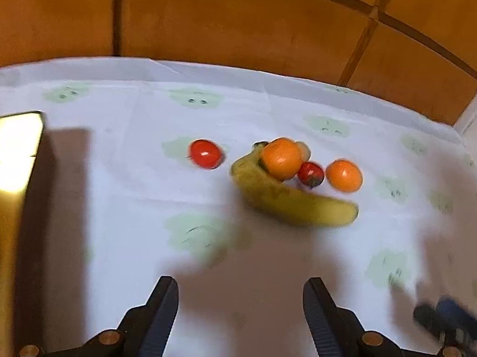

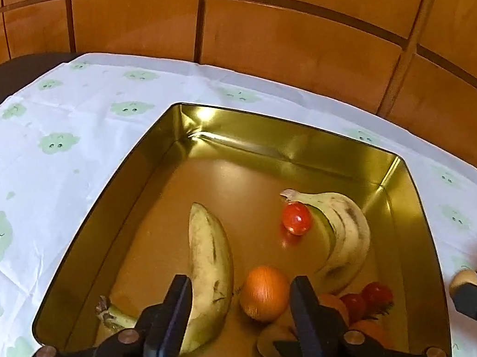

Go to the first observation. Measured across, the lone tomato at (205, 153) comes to 3cm.
